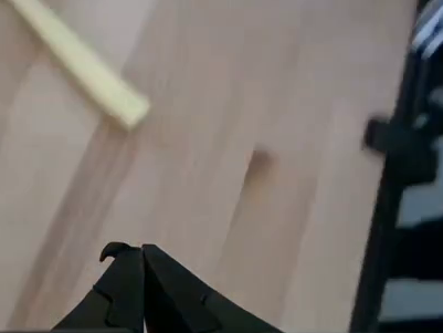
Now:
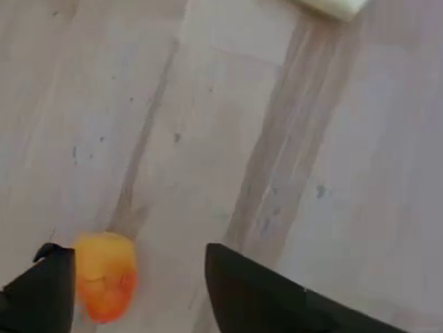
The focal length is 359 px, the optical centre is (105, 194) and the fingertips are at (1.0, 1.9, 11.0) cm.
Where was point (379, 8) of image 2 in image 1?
[152, 126]
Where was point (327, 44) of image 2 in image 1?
[115, 147]
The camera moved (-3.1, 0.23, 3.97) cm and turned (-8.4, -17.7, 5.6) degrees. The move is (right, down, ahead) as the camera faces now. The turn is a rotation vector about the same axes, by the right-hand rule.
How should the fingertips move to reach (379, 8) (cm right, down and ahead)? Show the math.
Same point in image 1: (152, 126)
Lens distortion: small
Corrected for the turn = (152, 126) rotated by (8.4, 17.7, -5.6) degrees = (268, 49)
Disparity in x = 268 - 379 = -111 px
Pixels from centre = 268 - 105 = 163 px
Depth = (focal length * move right - pixels from centre * move ahead) / disparity = (359 * (-3.1) - 163 * 3.97) / (-111) = (-1112.9 - 647.11) / (-111) = -1760.01 / (-111) = 15.9 cm
Right of the camera ≈ 12.3 cm
Down from the camera ≈ -8.3 cm
Offset = (right, down, depth) - fingertips = (12.3, -8.3, 15.9) - (1.0, 1.9, 11.0) = (11.3, -10.2, 4.9) cm
Between the fingers? no
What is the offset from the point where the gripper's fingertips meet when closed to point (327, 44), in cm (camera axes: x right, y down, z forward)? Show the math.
Same point in image 1: (115, 147)
Lens distortion: small
Corrected for the turn = (115, 147) rotated by (8.4, 17.7, -5.6) degrees = (225, 81)
Disparity in x = 225 - 327 = -102 px
Pixels from centre = 225 - 105 = 120 px
Depth = (focal length * move right - pixels from centre * move ahead) / disparity = (359 * (-3.1) - 120 * 3.97) / (-102) = (-1112.9 - 476.4) / (-102) = -1589.3 / (-102) = 15.6 cm
Right of the camera ≈ 9.8 cm
Down from the camera ≈ -6.6 cm
Offset = (right, down, depth) - fingertips = (9.8, -6.6, 15.6) - (1.0, 1.9, 11.0) = (8.8, -8.5, 4.6) cm
Between the fingers? no
